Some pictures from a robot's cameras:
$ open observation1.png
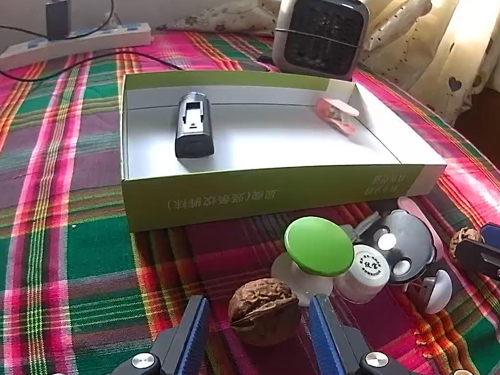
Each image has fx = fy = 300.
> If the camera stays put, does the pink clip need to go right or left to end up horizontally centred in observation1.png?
left
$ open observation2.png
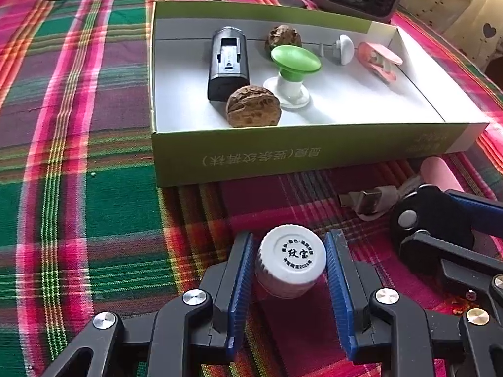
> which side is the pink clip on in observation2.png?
right
